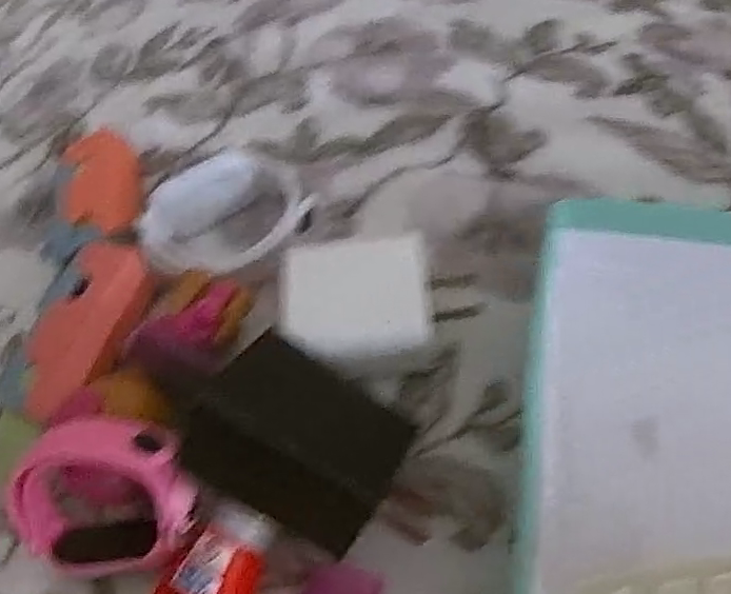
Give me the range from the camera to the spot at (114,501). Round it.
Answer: The spot at (114,501) sits about 18 cm away.
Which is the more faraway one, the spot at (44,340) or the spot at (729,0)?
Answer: The spot at (729,0), it's more distant.
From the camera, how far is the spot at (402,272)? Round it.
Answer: Maybe 19 cm.
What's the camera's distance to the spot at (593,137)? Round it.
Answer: Looks like 24 cm.
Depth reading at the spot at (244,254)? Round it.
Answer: It's 22 cm away.
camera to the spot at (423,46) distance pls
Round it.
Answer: The spot at (423,46) sits about 29 cm away.
